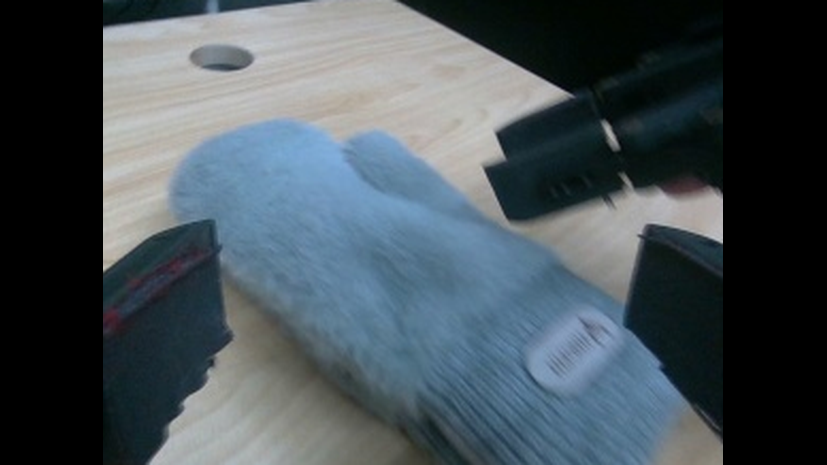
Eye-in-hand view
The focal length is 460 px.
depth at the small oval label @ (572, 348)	14.5 cm
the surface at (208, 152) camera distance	19.3 cm
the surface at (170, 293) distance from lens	6.9 cm
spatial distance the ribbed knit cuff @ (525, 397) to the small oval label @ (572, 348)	2.3 cm
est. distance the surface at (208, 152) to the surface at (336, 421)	12.3 cm
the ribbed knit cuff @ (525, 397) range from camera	13.4 cm
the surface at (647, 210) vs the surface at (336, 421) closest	the surface at (336, 421)
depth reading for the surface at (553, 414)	13.1 cm
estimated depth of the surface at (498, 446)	12.9 cm
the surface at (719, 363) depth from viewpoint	7.4 cm
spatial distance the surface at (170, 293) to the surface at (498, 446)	9.9 cm
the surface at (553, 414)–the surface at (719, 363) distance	6.5 cm
